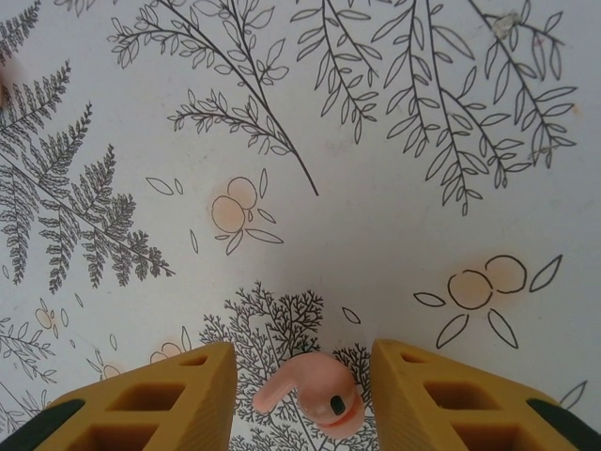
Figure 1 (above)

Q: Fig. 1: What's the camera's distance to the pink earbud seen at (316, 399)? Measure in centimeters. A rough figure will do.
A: 9 centimeters
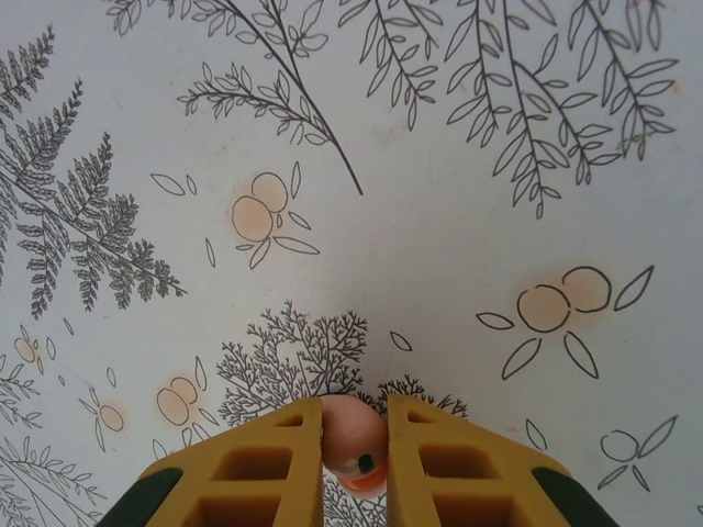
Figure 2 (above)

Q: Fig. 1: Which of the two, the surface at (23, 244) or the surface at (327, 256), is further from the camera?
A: the surface at (23, 244)
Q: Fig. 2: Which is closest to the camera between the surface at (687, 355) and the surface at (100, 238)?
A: the surface at (687, 355)
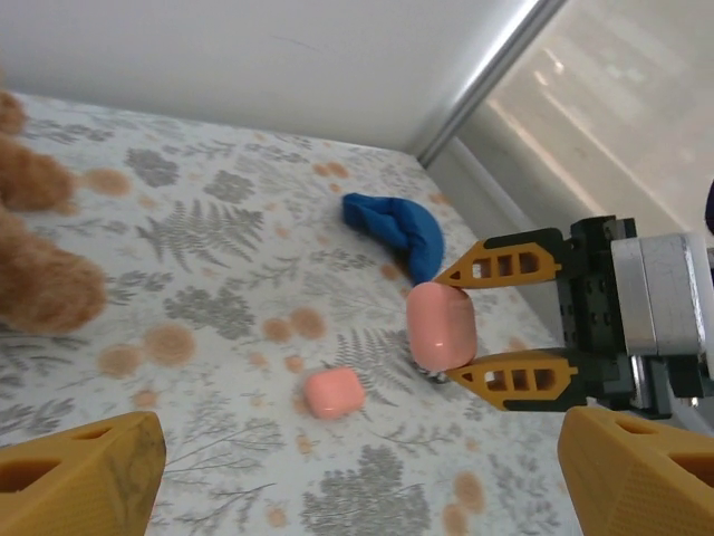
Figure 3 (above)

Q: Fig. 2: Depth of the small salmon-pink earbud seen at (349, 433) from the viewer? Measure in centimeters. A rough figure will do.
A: 8 centimeters
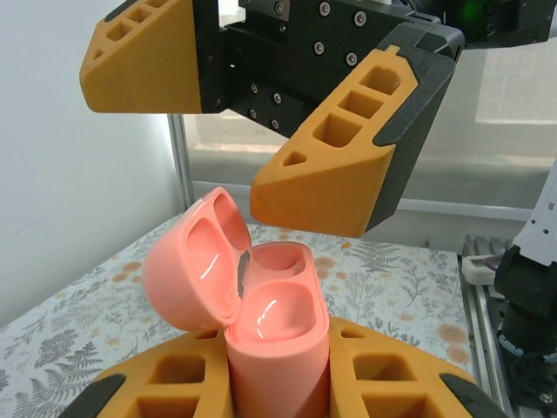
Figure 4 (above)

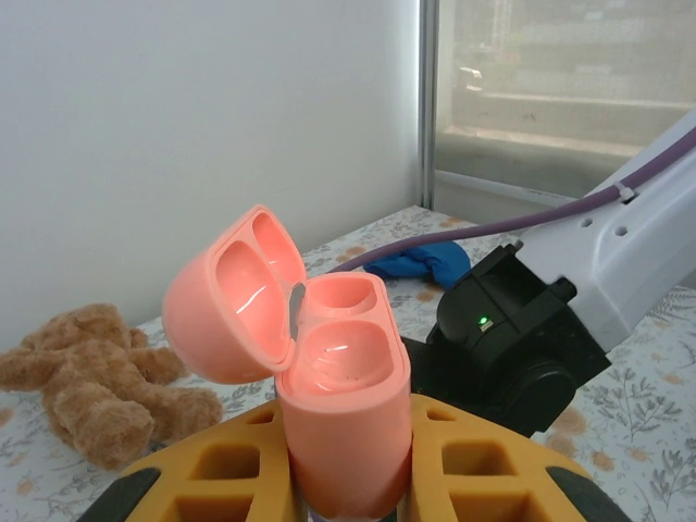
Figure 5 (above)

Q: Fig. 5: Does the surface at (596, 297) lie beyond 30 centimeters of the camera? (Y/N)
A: N
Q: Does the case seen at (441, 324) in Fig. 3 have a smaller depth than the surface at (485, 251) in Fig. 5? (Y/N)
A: Y
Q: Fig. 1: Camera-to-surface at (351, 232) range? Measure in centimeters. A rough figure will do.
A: 9 centimeters
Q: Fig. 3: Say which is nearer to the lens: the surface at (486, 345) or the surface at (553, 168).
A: the surface at (486, 345)
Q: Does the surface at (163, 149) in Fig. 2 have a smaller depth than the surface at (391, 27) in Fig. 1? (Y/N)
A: N
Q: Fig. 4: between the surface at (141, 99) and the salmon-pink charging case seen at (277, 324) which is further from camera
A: the surface at (141, 99)
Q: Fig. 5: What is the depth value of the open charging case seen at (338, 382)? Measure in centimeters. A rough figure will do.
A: 7 centimeters
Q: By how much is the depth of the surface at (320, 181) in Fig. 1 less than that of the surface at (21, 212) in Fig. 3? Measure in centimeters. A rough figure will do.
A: 29 centimeters
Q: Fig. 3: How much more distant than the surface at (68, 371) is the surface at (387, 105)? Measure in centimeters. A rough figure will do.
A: 51 centimeters
